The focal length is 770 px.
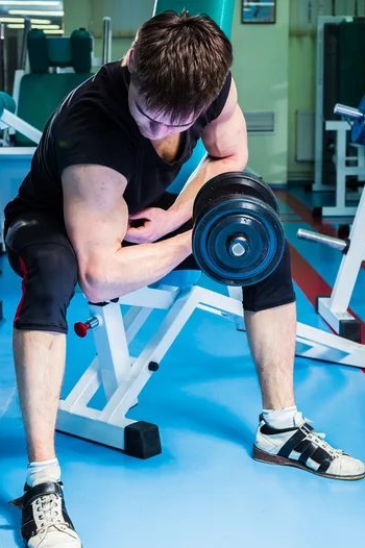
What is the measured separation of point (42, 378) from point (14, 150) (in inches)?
96.9

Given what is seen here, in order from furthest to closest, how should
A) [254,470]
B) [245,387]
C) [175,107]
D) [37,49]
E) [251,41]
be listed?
[251,41], [37,49], [245,387], [254,470], [175,107]

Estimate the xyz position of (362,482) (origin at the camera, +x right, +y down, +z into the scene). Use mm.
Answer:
(421, 490, 1818)

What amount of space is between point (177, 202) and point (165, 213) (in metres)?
0.08

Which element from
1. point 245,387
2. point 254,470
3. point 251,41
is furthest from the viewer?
point 251,41

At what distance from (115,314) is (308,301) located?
1666mm

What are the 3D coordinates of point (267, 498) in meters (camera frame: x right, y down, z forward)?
(0.19, 0.51, 1.75)

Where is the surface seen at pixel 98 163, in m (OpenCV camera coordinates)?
(-0.17, -0.22, 1.53)

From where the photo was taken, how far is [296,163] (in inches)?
324

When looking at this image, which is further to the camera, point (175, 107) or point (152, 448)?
point (152, 448)

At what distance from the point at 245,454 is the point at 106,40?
445 centimetres

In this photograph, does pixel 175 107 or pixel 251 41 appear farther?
pixel 251 41

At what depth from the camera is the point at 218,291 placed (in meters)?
3.72

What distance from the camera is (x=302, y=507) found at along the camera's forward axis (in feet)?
5.60

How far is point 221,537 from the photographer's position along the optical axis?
159 cm

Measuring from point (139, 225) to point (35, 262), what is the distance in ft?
1.05

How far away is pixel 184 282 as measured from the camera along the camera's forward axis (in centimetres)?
207

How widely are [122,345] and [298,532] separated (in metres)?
0.71

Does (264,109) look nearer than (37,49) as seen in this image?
No

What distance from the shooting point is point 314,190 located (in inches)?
299

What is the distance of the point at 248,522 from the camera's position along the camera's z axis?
165 centimetres

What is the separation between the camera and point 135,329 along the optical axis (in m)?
2.33

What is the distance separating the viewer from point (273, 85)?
7.78 meters
